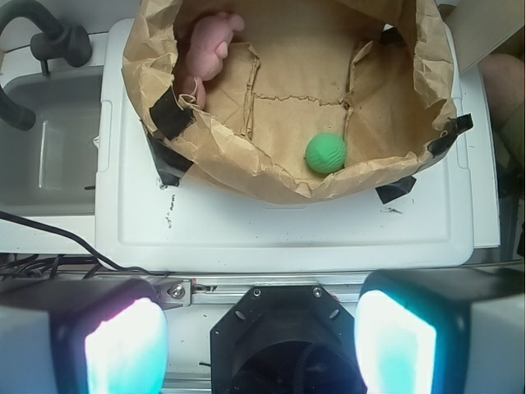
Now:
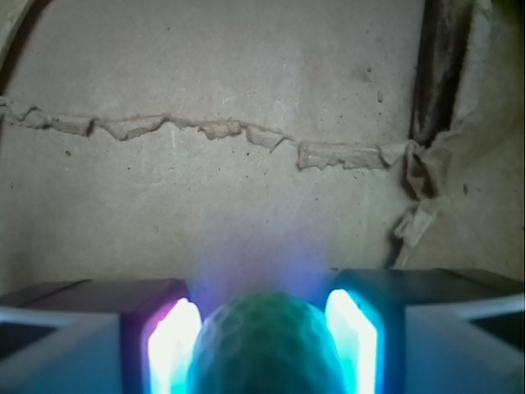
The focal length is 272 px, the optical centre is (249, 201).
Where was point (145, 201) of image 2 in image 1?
[287, 113]
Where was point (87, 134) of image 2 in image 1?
[273, 100]
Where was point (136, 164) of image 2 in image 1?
[284, 105]
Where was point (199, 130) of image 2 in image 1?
[297, 98]
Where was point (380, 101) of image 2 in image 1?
[338, 89]
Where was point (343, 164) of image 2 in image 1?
[329, 103]
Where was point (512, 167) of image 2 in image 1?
[375, 101]
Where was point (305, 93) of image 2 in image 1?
[320, 89]
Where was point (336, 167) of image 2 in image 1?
[328, 104]
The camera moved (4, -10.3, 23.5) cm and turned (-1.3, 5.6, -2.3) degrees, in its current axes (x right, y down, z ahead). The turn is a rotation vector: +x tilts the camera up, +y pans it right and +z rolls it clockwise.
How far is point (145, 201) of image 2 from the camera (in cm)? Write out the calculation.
Match in image 1: (287, 113)
Lens distortion: small
Corrected for the turn = (287, 113) rotated by (1.3, -5.6, 2.3) degrees = (264, 108)
Disparity in x = 264 - 145 = 119 px
Pixels from centre = 264 - 249 = 15 px
Depth = (focal length * move right - pixels from centre * move ahead) / disparity = (272 * 4 - 15 * 23.5) / 119 = (1088 - 352.5) / 119 = 735.5 / 119 = 6.2 cm
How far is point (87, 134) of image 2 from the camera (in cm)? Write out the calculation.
Match in image 1: (273, 100)
Lens distortion: too large to triangulate
Depth by eye ≈ 6.2 cm
